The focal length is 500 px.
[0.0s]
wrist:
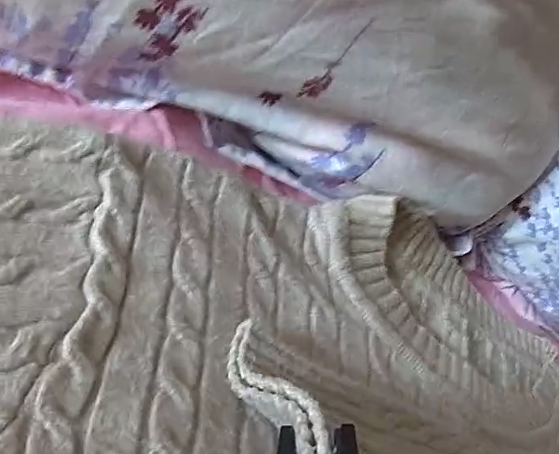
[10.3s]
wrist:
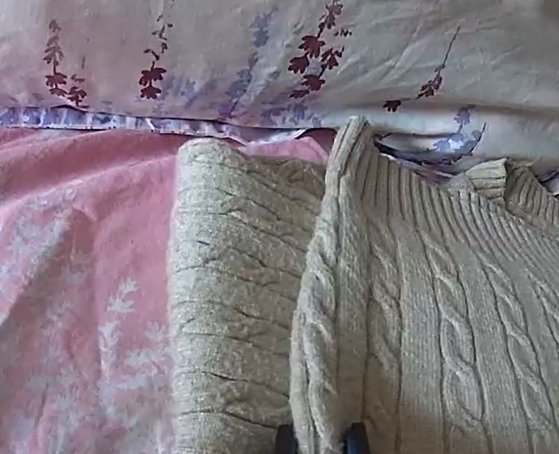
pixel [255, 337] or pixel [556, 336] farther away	pixel [556, 336]
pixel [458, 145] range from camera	243 mm
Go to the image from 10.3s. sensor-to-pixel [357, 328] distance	139 mm
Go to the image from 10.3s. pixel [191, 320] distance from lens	134 mm
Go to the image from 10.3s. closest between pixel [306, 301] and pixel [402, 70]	pixel [306, 301]
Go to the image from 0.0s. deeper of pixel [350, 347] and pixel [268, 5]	pixel [350, 347]
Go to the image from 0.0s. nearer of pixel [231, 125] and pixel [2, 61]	pixel [2, 61]
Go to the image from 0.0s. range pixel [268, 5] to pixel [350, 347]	123 mm
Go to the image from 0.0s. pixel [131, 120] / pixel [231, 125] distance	46 mm
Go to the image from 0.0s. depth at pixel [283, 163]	213 mm
